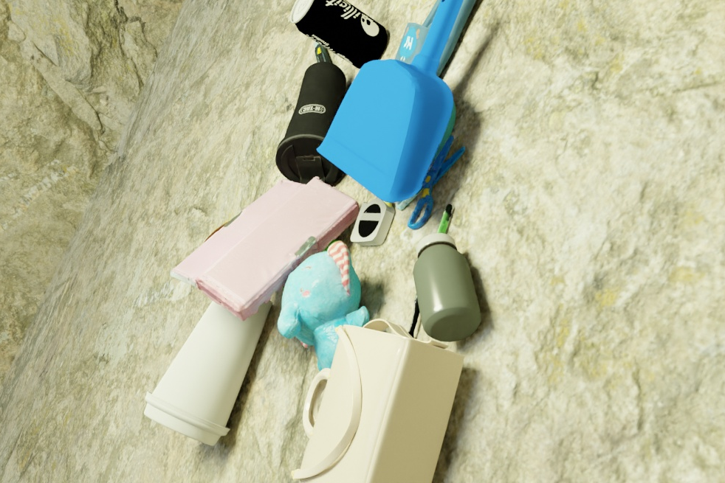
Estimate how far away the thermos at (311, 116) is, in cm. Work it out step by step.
Opposite edges: (311, 64), (308, 181)
Real size across the view ≈ 18.7 cm
Size in pixels = √((311 - 308)² + (181 - 64)²) = 117 px
Focal length ≈ 680 px
Distance from the camera = focal length × real size / size in pixels = 680 × 18.7 / 117 = 108.7 cm
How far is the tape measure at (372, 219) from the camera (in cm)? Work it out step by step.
Opposite edges: (378, 198), (361, 245)
Real size across the view ≈ 6.7 cm
Size in pixels = √((378 - 361)² + (245 - 198)²) = 50 px
Distance from the camera = focal length × real size / size in pixels = 680 × 6.7 / 50 = 91.1 cm
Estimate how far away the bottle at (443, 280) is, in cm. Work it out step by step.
Opposite edges: (431, 234), (457, 341)
Real size across the view ≈ 11.3 cm
Size in pixels = √((457 - 431)² + (341 - 234)²) = 110 px
Distance from the camera = focal length × real size / size in pixels = 680 × 11.3 / 110 = 69.9 cm
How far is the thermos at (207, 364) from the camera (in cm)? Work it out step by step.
Opposite edges: (222, 306), (179, 433)
Real size across the view ≈ 20.1 cm
Size in pixels = √((222 - 179)² + (433 - 306)²) = 134 px
Distance from the camera = focal length × real size / size in pixels = 680 × 20.1 / 134 = 102.0 cm
